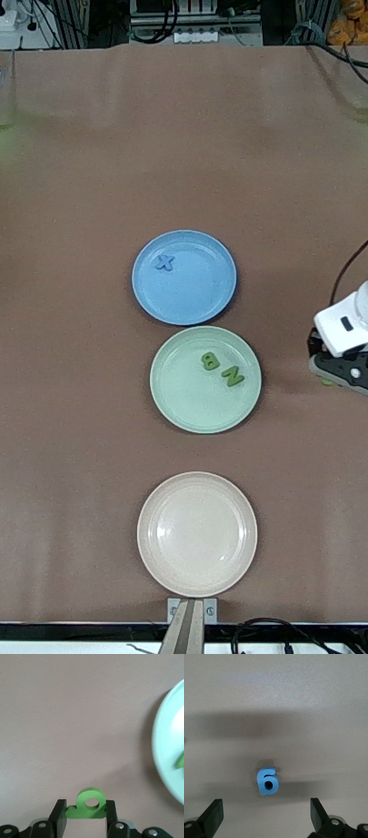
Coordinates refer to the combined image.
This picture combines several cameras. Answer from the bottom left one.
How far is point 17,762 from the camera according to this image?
0.824 ft

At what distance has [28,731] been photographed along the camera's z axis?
0.25m

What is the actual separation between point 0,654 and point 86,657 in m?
0.12

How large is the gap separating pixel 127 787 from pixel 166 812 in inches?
2.49

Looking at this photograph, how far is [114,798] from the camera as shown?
254mm

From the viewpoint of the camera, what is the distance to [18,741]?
0.829 feet

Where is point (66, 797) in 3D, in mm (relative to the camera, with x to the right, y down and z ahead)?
(-34, 68, 251)

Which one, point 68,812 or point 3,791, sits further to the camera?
point 3,791

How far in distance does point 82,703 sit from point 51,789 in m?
0.12

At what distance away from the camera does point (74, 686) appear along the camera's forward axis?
260mm

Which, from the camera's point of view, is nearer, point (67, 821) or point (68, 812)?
point (68, 812)

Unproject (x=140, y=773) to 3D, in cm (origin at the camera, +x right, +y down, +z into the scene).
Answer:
(6.6, 3.8, 25.7)

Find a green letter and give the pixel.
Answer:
[87, 803]

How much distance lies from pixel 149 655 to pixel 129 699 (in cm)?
7.1

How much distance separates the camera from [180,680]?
0.27 metres

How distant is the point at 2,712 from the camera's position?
0.833 ft

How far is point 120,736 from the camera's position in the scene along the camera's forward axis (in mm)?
258

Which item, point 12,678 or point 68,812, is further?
point 12,678
